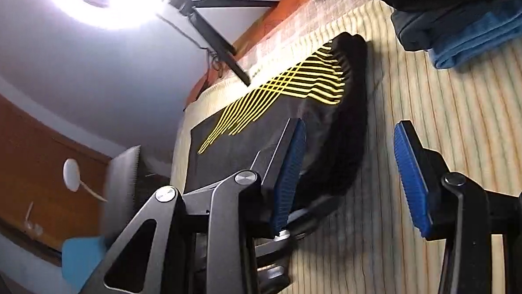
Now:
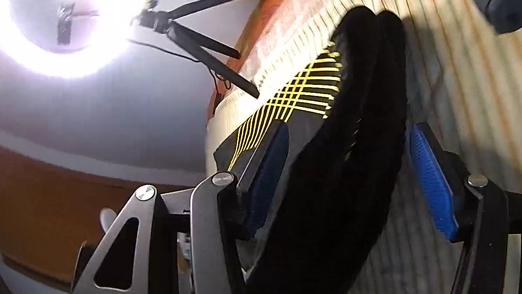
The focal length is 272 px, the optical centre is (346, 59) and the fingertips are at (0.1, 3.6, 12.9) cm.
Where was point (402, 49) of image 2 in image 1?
[365, 61]
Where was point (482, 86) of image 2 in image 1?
[402, 85]
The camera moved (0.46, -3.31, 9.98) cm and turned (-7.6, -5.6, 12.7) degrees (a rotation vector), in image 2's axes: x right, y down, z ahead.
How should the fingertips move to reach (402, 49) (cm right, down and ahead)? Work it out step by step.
Same point in image 1: (365, 61)
Lens distortion: small
Without the rotation = (365, 61) rotated by (7.6, 5.6, -12.7) degrees = (388, 18)
Shift in y = 18 - 49 = -31 px
Pixels from centre = 18 - 59 = -41 px
Depth = (focal length * move down - pixels from centre * move ahead) / shift = (272 * (-3.31) - (-41) * 9.98) / (-31) = (-900.32 - (-409.18)) / (-31) = -491.14 / (-31) = 15.8 cm
Right of the camera = (x - centre x) * depth / focal length = (402 - 346) * 15.8 / 272 = 3.3 cm
Down from the camera = (y - centre y) * depth / focal length = (49 - 59) * 15.8 / 272 = -0.6 cm
From the fingertips = (right, down, depth) - fingertips = (3.3, -0.6, 15.8) - (0.1, 3.6, 12.9) = (3.2, -4.2, 2.9) cm
Would closing now pinch that exact spot? no
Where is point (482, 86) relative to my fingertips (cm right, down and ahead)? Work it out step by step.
Same point in image 1: (402, 85)
Lens distortion: large, but it has little effect on this depth
Without the rotation = (402, 85) rotated by (7.6, 5.6, -12.7) degrees = (431, 33)
Shift in y = 33 - 86 = -53 px
Pixels from centre = 33 - 59 = -26 px
Depth = (focal length * move down - pixels from centre * move ahead) / shift = (272 * (-3.31) - (-26) * 9.98) / (-53) = (-900.32 - (-259.48)) / (-53) = -640.84 / (-53) = 12.1 cm
Right of the camera ~ 6.7 cm
Down from the camera ~ 1.3 cm
From the fingertips = (right, down, depth) - fingertips = (6.7, 1.3, 12.1) - (0.1, 3.6, 12.9) = (6.6, -2.3, -0.8) cm
Would closing now pinch that exact spot? no
